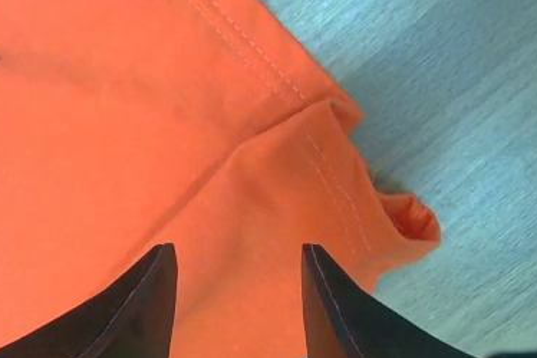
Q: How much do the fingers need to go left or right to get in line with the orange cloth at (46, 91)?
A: Roughly 0.078 meters left for the orange cloth at (46, 91).
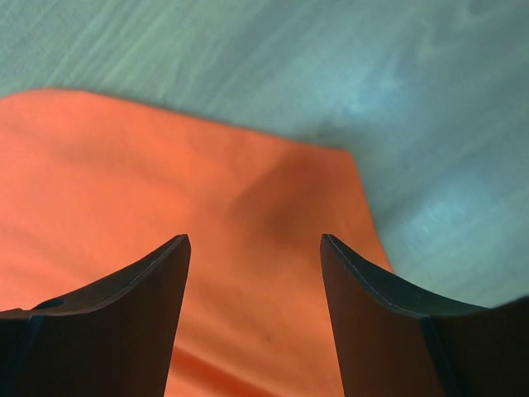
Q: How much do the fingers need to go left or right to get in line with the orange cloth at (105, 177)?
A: Roughly 0.103 meters left for the orange cloth at (105, 177).
